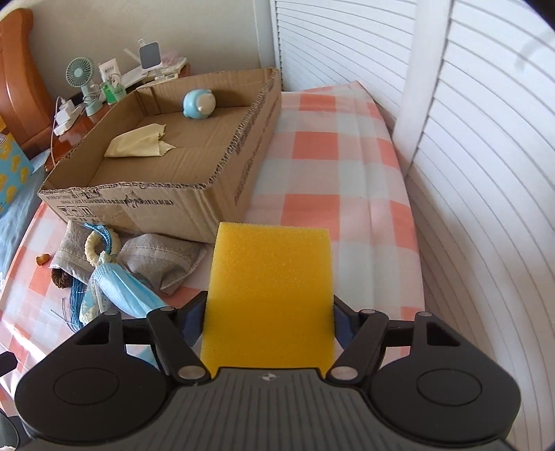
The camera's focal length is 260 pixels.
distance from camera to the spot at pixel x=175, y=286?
8.1 inches.
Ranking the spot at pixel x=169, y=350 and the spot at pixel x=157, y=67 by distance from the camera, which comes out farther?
The spot at pixel x=157, y=67.
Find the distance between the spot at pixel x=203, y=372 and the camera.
2.4 inches.
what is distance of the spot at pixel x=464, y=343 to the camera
2.5 inches.
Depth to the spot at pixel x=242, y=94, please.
13.2 inches.
